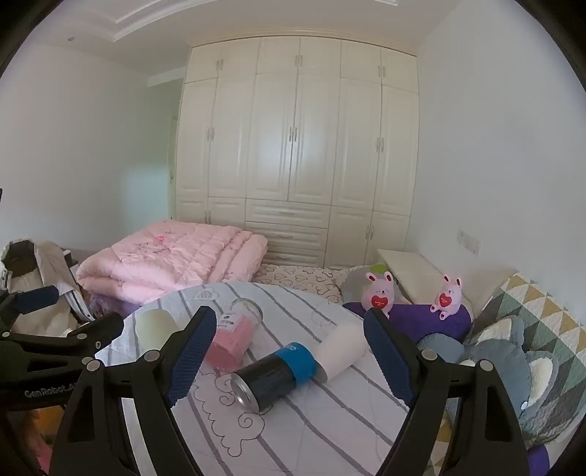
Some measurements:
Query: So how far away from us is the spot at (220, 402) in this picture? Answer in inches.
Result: The camera is 10.0 inches from the spot at (220, 402).
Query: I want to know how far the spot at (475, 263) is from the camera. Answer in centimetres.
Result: About 95.2 centimetres.
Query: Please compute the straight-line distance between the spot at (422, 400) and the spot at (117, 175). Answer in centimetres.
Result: I'd say 324.0 centimetres.
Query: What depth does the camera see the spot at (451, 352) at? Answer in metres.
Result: It's roughly 0.566 metres from the lens.
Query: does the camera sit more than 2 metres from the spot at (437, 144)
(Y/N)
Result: N
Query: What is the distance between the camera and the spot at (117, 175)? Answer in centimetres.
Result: The spot at (117, 175) sits about 215.8 centimetres away.
